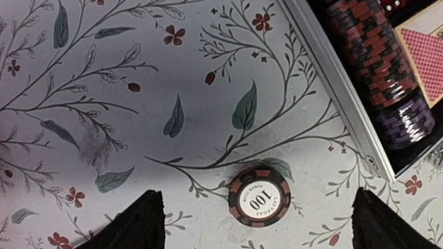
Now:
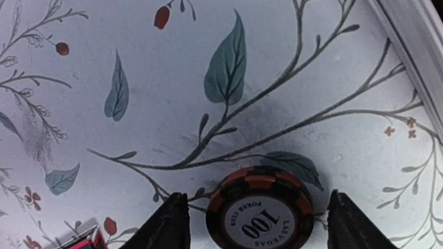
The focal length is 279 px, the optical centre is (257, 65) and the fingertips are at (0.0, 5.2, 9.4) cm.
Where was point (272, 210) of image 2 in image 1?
[268, 190]
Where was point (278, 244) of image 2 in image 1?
[270, 213]
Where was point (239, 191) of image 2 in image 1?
[251, 178]
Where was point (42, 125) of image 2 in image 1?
[105, 138]
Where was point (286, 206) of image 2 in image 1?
[276, 187]
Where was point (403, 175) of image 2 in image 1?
[339, 175]
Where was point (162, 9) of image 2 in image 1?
[210, 73]
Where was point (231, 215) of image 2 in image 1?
[244, 194]
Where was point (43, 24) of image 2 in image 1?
[118, 68]
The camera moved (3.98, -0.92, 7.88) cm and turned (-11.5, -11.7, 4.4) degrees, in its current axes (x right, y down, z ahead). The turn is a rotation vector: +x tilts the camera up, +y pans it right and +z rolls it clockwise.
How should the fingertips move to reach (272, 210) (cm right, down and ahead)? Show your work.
Match in image 1: (268, 190)
Lens distortion: large, but it mostly cancels out here
With the camera's turn undone = (268, 190) rotated by (11.5, 11.7, -4.4) degrees = (331, 127)
Disparity in y = 127 - 210 = -83 px
Pixels from centre = 127 - 65 = 62 px
Depth = (focal length × move down - pixels from centre × move ahead) / disparity = (279 × (-0.92) - 62 × 7.88) / (-83) = (-256.68 - 488.56) / (-83) = -745.24 / (-83) = 9.0 cm
Right of the camera ≈ 0.5 cm
Down from the camera ≈ 5.1 cm
Offset = (right, down, depth) - fingertips = (0.5, 5.1, 9.0) - (0.0, 5.2, 9.4) = (0.5, -0.1, -0.4) cm
Would closing now pinch that exact spot? yes
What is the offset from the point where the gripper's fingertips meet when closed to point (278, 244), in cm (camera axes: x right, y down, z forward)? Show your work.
Match in image 1: (270, 213)
Lens distortion: large, but it mostly cancels out here
With the camera's turn undone = (270, 213) rotated by (11.5, 11.7, -4.4) degrees = (334, 147)
Disparity in y = 147 - 244 = -97 px
Pixels from centre = 147 - 65 = 82 px
Depth = (focal length × move down - pixels from centre × move ahead) / disparity = (279 × (-0.92) - 82 × 7.88) / (-97) = (-256.68 - 646.16) / (-97) = -902.84 / (-97) = 9.3 cm
Right of the camera ≈ 0.8 cm
Down from the camera ≈ 7.0 cm
Offset = (right, down, depth) - fingertips = (0.8, 7.0, 9.3) - (0.0, 5.2, 9.4) = (0.8, 1.8, -0.1) cm
Would closing now pinch that exact spot? maybe
